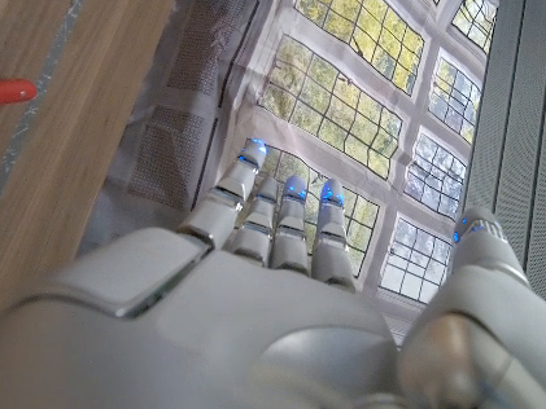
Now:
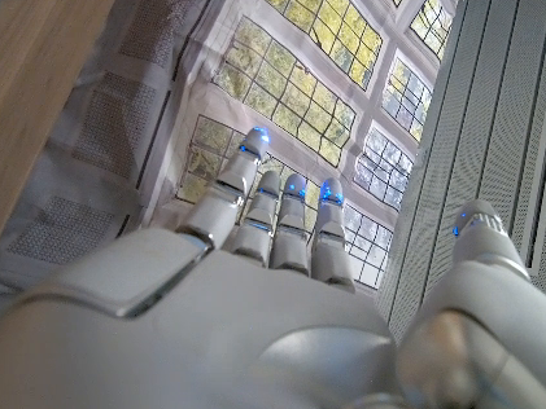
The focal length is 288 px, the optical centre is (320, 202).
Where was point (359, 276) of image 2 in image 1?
[418, 293]
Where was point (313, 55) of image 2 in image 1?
[355, 64]
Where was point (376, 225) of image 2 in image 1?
[433, 238]
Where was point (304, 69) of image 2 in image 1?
[346, 80]
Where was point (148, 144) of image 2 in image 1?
[199, 173]
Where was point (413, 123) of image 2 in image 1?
[463, 124]
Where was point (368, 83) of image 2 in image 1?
[413, 87]
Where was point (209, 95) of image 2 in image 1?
[255, 118]
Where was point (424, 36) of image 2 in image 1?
[468, 31]
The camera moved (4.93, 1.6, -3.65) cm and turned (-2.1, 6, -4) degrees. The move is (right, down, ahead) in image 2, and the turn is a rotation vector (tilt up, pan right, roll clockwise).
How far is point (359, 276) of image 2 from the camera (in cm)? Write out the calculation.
In image 1: (418, 293)
Lens distortion: small, but non-square pixels can throw off triangulation
Depth by eye: about 80.6 cm
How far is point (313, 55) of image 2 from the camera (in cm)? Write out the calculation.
In image 1: (355, 64)
Lens distortion: small, but non-square pixels can throw off triangulation
Depth by eye: about 69.5 cm
